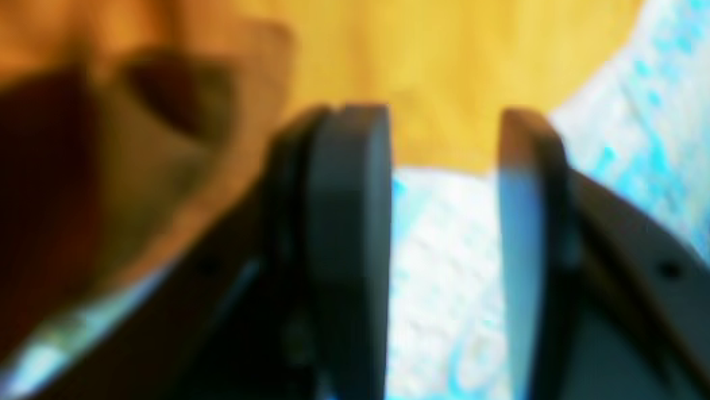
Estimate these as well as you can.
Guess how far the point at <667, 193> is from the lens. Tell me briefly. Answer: About 19.0 in.
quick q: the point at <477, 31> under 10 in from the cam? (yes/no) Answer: Yes.
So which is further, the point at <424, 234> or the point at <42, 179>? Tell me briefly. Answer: The point at <424, 234> is deeper.
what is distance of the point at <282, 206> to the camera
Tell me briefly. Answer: Roughly 3.6 in from the viewpoint.
